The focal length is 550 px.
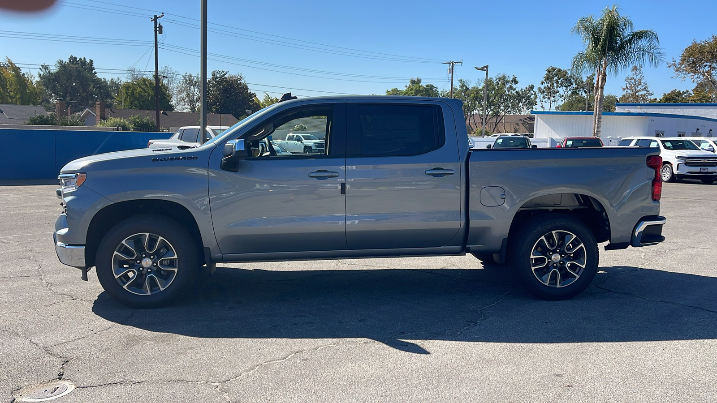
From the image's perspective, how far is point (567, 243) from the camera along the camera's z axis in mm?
5668

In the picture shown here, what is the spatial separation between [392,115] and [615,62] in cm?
3016

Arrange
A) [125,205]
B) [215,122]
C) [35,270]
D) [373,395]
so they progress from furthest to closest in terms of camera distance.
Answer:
[215,122], [35,270], [125,205], [373,395]

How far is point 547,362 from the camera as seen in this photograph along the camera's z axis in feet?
13.6

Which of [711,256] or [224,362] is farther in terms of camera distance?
[711,256]

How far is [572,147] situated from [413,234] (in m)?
1.91

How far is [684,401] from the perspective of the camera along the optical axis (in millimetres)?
3523

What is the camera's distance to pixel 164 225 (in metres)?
5.31

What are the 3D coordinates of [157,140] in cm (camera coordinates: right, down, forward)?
(-804, -245, 2198)

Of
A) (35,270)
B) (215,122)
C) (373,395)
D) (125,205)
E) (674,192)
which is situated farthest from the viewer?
(215,122)

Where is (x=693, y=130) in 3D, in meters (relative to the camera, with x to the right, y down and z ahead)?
(27.17, -5.80, 44.47)

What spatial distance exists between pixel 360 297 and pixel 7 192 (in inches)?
569

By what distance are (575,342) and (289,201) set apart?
286cm

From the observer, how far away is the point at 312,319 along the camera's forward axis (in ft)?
16.8

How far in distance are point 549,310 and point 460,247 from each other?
1.06 metres

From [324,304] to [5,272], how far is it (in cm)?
421

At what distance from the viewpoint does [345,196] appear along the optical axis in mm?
5418

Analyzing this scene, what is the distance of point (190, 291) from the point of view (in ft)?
19.4

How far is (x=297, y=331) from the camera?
190 inches

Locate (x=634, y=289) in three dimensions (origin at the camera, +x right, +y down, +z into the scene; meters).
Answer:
(3.12, 1.00, 6.20)

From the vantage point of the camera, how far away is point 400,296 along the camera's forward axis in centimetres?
592

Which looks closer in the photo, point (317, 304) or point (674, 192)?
point (317, 304)

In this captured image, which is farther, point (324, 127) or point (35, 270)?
point (35, 270)
